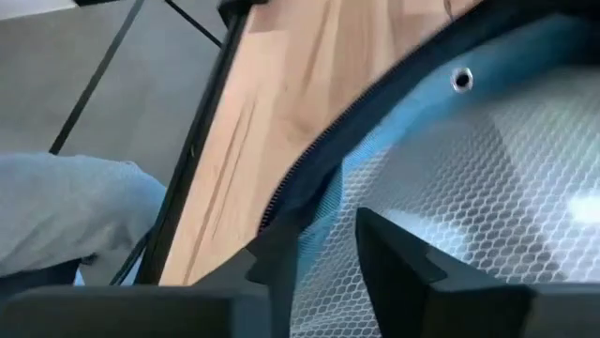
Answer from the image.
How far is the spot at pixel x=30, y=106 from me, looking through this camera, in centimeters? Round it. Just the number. 176
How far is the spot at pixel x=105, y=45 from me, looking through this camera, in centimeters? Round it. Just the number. 187
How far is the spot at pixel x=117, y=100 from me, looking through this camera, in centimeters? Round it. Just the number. 159
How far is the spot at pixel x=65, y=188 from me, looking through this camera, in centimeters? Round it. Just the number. 50
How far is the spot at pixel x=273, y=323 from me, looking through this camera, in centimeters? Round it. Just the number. 6
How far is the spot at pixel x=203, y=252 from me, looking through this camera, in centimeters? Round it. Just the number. 20
